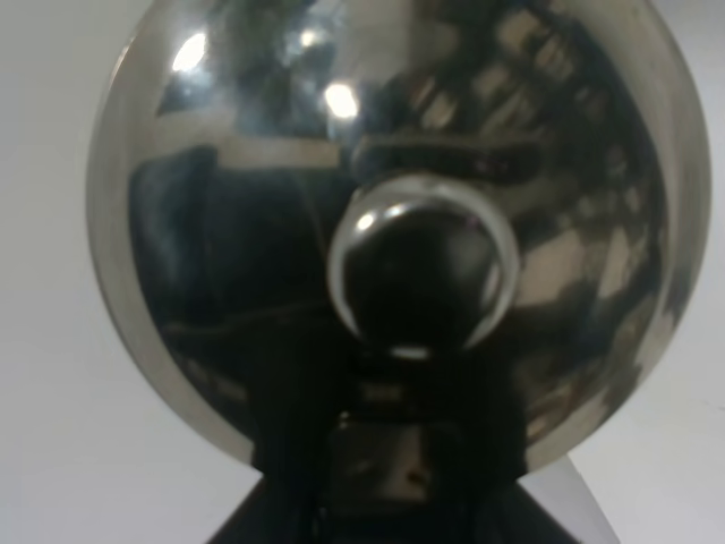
Work out how far the surface at (680, 350) is from the camera's viewpoint. (in inches) Tell me briefly. Answer: Approximately 10.5 inches.
need distance the surface at (680, 350) to the surface at (74, 383)
(in inches) Answer in a sentence. Answer: I'd say 10.1 inches.
For this image, determine the depth of the surface at (0, 389). (in inches) Answer in a sentence. Answer: It's roughly 12.2 inches from the lens.
Estimate depth: the surface at (685, 449). (in inches) Answer in a sentence. Answer: Its depth is about 12.6 inches.
